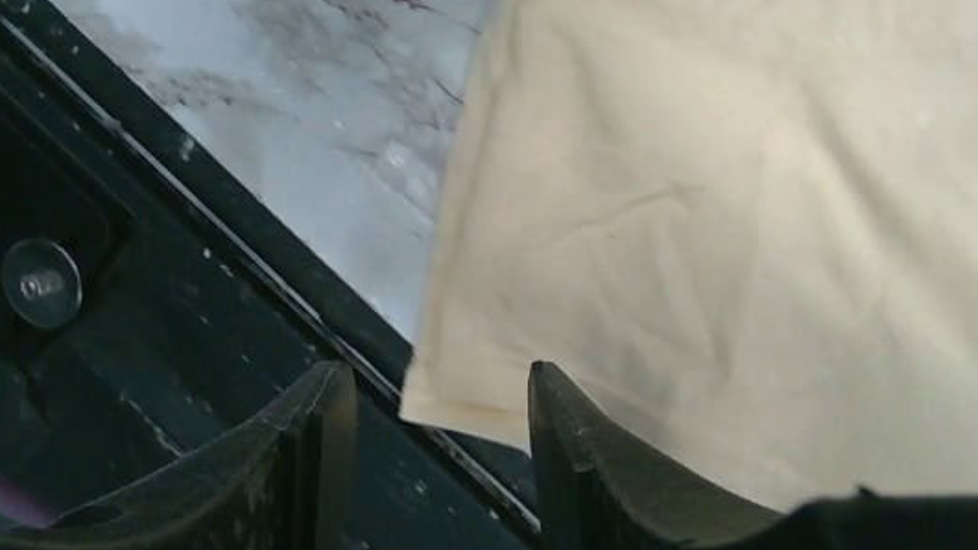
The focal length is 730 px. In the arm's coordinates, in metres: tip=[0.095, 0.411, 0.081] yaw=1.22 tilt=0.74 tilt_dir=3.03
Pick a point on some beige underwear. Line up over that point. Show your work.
Beige underwear: at (748, 191)
Where the gripper would land: (498, 317)
Gap right in the picture ≈ 0.069 m
Gap up in the picture ≈ 0.037 m
Picture right, in the arm's axes = (cos(yaw), sin(yaw)) = (cos(1.22), sin(1.22)) = (0.344, 0.939)
Picture up, in the arm's axes = (-sin(yaw), cos(yaw)) = (-0.939, 0.344)
Move = gap right × picture right + gap up × picture up = 0.069 × (0.344, 0.939) + 0.037 × (-0.939, 0.344) = (-0.011, 0.078) m
Target = tip + move = (0.095, 0.411) + (-0.011, 0.078) = (0.084, 0.489) m
Distance to move = √((-0.011)² + 0.078²) = 0.079 m
Lined up to begin with (within 0.02 m)? 0.079 ≥ 0.02, so no
